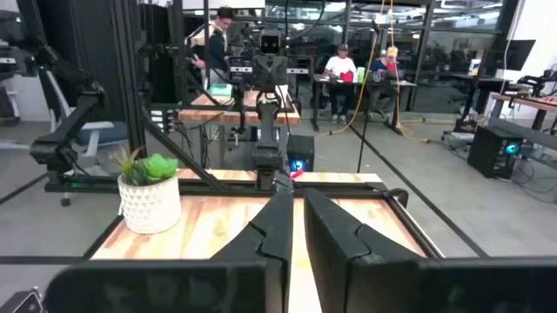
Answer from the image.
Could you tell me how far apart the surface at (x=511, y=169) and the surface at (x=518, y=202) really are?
56.9cm
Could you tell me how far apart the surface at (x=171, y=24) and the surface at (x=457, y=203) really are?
275.7cm
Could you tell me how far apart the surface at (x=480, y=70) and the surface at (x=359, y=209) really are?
372.9cm
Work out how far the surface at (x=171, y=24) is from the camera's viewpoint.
214.0cm
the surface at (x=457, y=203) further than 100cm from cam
yes
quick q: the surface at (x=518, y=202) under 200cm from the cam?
no
